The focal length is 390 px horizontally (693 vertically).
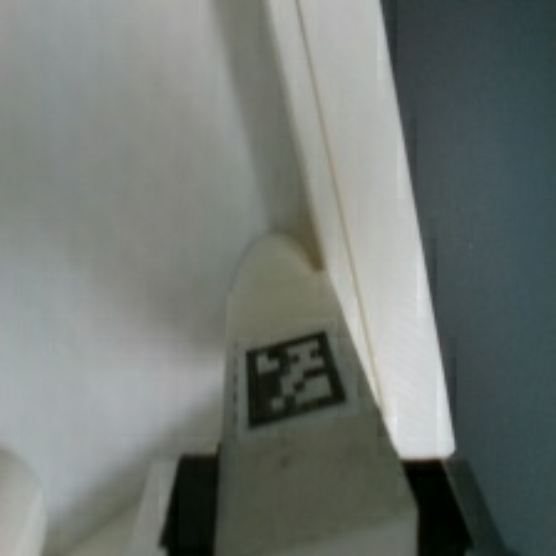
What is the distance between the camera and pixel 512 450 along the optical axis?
174 millimetres

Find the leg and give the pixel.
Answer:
(301,373)

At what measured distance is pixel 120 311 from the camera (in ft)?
0.458

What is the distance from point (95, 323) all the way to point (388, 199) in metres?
0.103

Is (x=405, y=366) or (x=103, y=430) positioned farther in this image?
(x=103, y=430)

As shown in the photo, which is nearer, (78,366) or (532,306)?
(78,366)

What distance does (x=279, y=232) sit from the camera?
0.140m

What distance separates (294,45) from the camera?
0.346 ft

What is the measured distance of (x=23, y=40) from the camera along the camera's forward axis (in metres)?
0.121

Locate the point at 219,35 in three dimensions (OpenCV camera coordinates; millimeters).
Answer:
(-20, -43, 126)

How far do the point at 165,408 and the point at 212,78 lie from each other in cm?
7.1

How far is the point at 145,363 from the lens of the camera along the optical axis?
14.4 centimetres

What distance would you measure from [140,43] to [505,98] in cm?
12.8

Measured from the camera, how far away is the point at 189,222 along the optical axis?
136 mm

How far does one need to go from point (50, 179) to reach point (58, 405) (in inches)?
1.85

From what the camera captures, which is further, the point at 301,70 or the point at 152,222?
the point at 152,222

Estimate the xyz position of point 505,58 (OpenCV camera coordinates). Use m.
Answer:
(0.080, -0.044, 0.142)

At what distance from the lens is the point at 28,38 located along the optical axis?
121 mm
